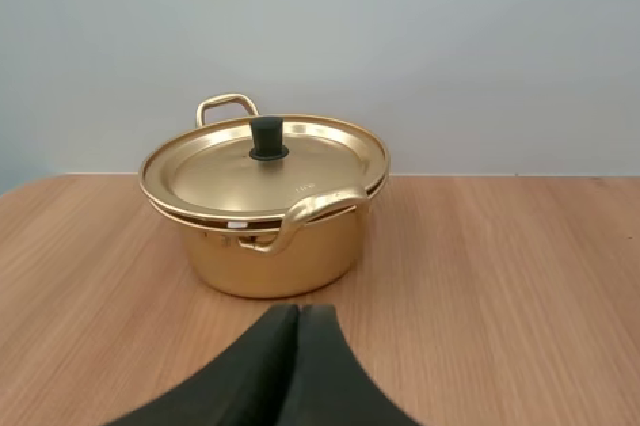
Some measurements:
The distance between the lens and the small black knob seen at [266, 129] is 0.357 m.
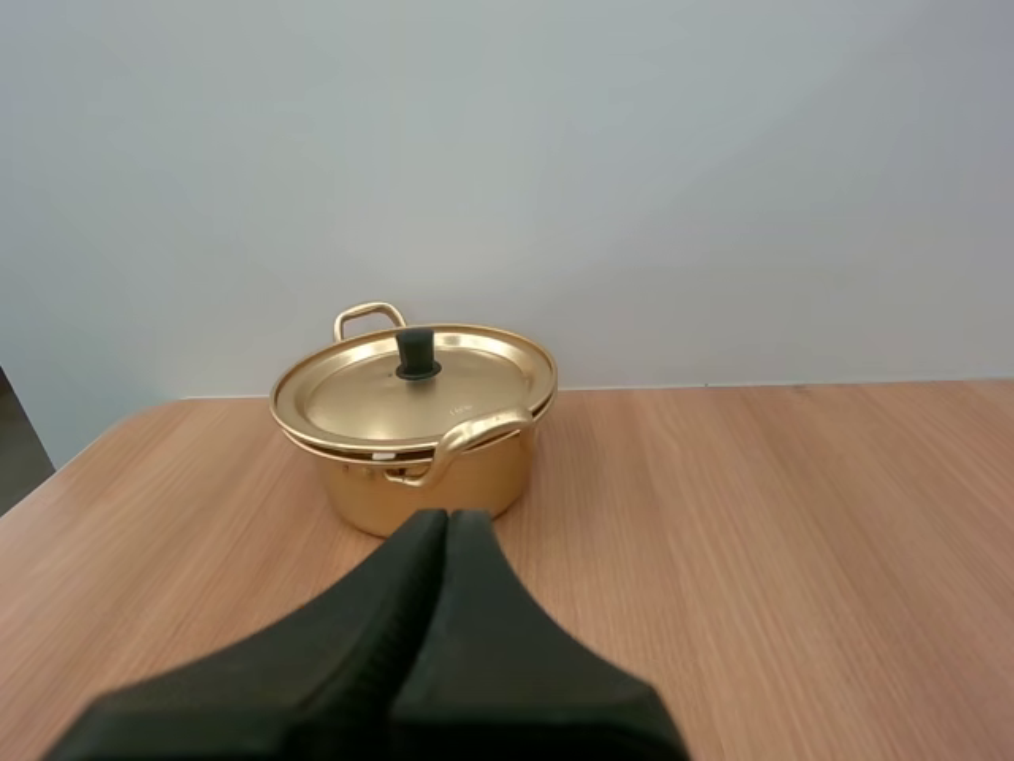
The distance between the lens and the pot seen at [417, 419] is 0.322 m.
